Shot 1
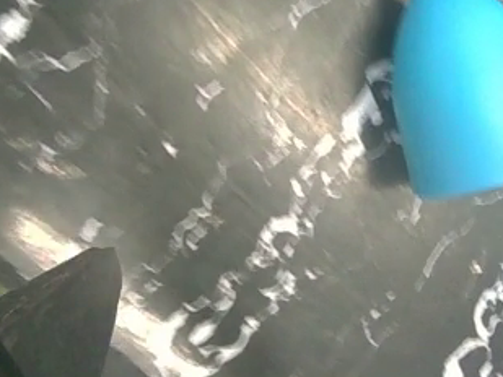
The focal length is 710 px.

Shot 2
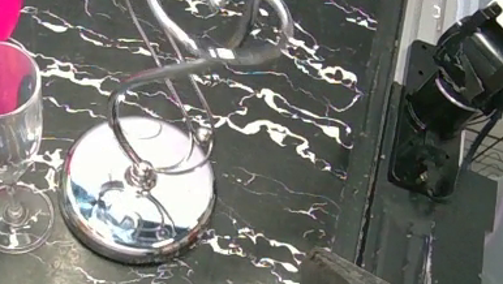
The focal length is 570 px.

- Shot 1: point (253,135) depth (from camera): 38 cm.
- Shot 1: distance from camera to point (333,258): 39 cm.
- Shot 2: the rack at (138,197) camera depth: 50 cm.
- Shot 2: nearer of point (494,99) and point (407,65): Point (494,99).
